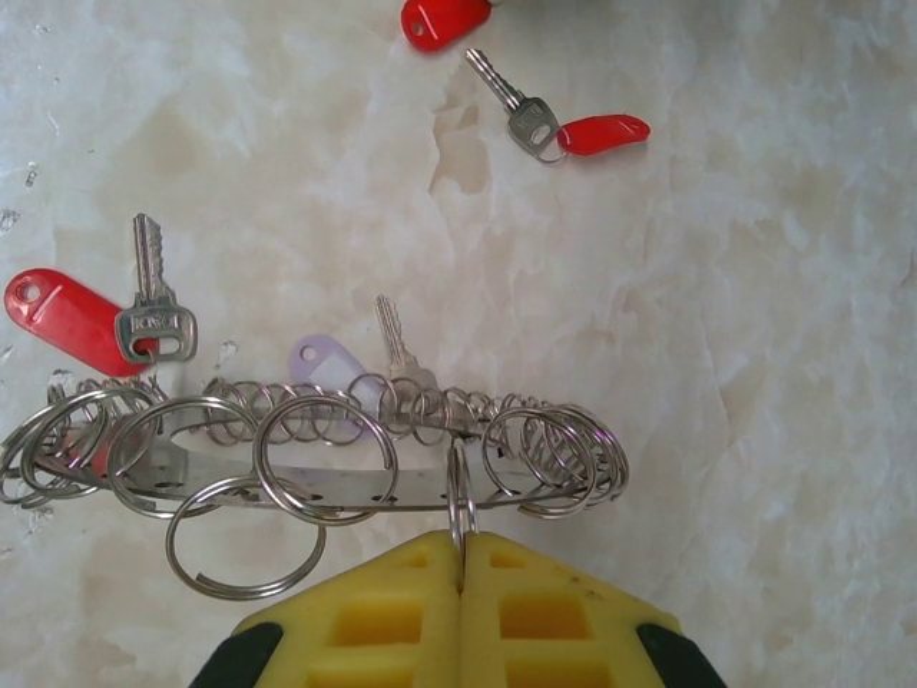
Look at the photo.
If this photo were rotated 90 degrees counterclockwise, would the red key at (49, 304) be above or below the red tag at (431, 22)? below
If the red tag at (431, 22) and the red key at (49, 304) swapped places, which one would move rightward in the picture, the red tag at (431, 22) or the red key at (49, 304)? the red key
